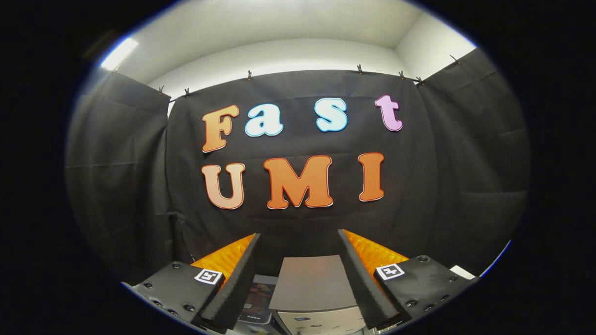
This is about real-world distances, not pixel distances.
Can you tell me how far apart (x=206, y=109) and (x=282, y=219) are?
107.3 cm

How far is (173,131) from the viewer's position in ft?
3.221

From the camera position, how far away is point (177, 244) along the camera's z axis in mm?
777

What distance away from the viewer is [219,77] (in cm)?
115.0

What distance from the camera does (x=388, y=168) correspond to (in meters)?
0.909

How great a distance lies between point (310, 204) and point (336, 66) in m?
1.333

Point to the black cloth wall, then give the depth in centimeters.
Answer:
[298, 218], 90.3 centimeters

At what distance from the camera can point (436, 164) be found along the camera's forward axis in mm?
890

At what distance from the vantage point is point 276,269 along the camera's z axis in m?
0.879

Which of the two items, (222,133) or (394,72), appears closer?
(222,133)

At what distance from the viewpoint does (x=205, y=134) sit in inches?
39.30

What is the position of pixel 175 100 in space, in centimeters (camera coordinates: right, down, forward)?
(-112.1, -71.2, 103.5)

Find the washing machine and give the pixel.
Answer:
[315, 294]

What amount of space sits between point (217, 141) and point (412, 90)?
1.663 m

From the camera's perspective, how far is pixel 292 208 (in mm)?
908

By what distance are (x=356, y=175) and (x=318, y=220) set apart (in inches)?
15.11

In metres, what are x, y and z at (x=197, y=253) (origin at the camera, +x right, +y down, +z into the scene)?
(-0.766, 0.747, 0.882)

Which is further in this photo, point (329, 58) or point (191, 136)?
point (329, 58)
